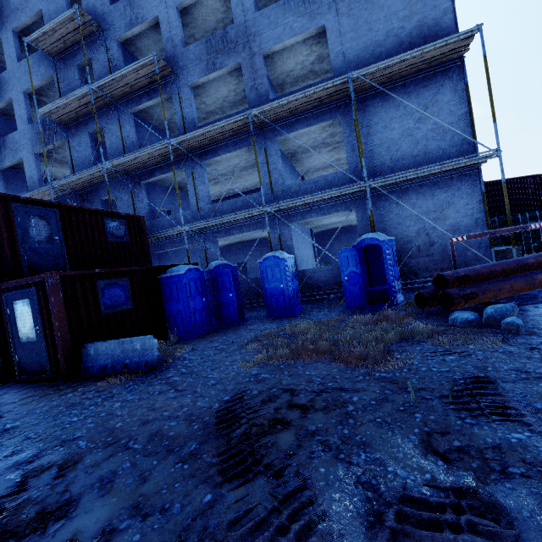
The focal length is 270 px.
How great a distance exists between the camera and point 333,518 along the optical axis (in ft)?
6.67

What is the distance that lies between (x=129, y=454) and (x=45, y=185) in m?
20.6

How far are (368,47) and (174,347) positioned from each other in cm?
1365

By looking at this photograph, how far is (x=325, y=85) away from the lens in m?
10.1

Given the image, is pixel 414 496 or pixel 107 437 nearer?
pixel 414 496

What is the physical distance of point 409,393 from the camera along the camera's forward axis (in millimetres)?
3506

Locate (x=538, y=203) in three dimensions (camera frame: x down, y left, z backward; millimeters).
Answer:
(-4588, -18209, -18469)

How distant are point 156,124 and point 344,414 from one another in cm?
2003

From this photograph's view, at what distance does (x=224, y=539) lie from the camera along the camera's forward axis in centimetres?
196

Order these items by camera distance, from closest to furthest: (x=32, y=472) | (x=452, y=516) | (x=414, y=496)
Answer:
(x=452, y=516) < (x=414, y=496) < (x=32, y=472)

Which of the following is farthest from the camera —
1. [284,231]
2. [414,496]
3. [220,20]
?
[220,20]

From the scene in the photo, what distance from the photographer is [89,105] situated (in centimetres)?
1499

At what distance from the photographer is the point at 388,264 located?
8.38 meters

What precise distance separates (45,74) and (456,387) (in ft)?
82.5

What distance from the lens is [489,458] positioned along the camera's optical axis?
2291 millimetres

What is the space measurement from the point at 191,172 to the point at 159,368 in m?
10.6

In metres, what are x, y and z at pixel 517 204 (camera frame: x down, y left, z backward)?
(-4.49, -16.68, -18.31)

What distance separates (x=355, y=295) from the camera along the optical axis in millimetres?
8695

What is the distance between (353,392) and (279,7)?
15.9 m

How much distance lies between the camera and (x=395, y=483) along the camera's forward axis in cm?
226

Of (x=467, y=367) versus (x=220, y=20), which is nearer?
(x=467, y=367)

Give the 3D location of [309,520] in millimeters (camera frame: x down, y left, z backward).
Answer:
(1844, -285, -2004)

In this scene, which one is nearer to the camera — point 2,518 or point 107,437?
point 2,518
